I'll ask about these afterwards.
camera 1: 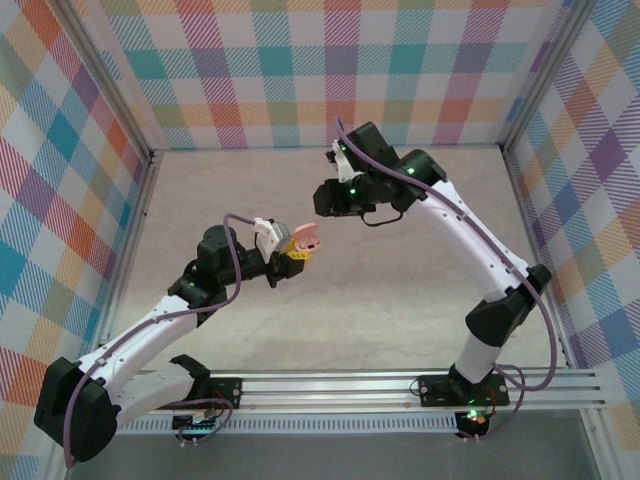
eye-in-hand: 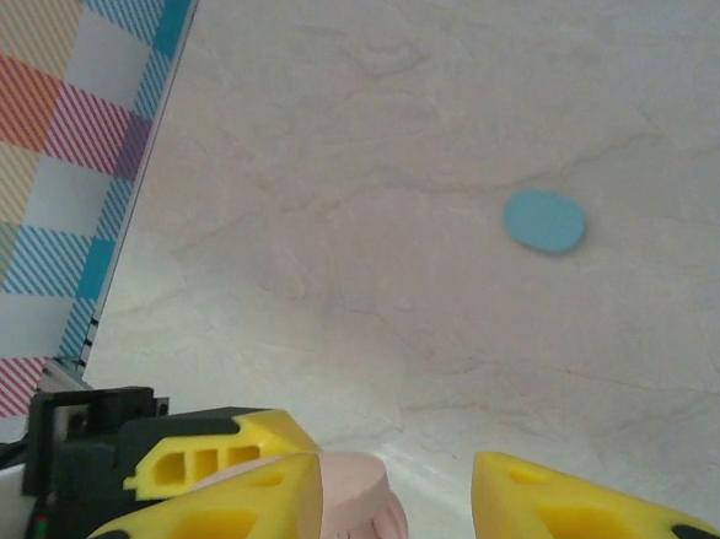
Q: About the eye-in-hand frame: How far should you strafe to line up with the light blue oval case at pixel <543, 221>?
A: 11.1 centimetres to the right.
